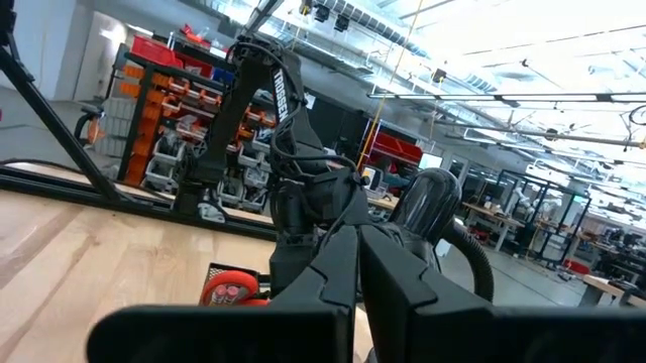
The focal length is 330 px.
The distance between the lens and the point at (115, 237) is 21 inches.
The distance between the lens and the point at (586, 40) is 138 inches.
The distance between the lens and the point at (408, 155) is 178 inches.
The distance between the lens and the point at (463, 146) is 208 inches.
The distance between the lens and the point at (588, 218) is 193 inches.
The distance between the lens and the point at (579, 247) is 191 inches.
